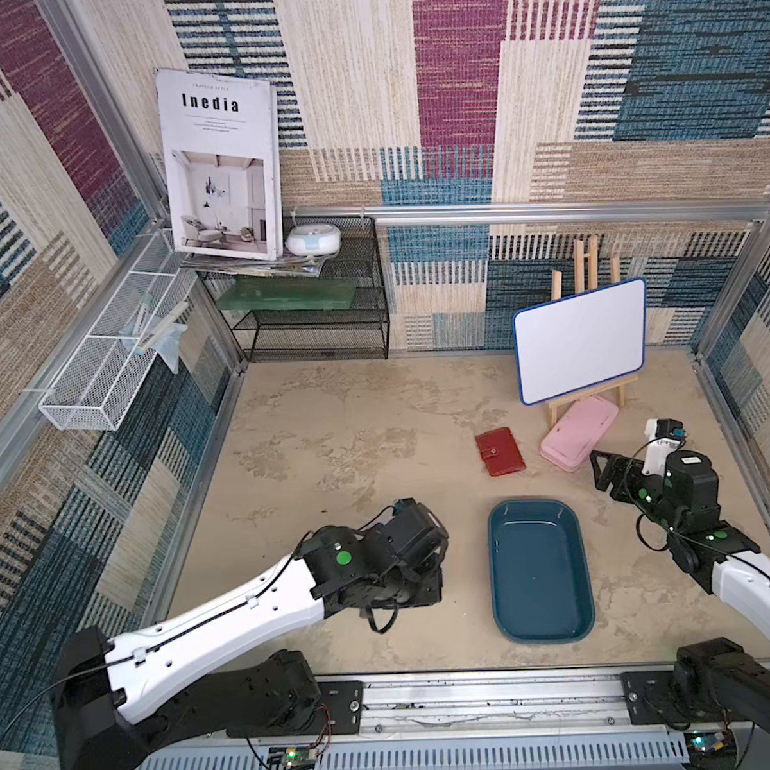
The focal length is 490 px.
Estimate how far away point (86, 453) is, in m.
0.757
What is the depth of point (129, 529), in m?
0.853
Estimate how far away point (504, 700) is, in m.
0.769
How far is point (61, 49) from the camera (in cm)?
72.1
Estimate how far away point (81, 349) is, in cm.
70.3
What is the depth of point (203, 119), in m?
0.769
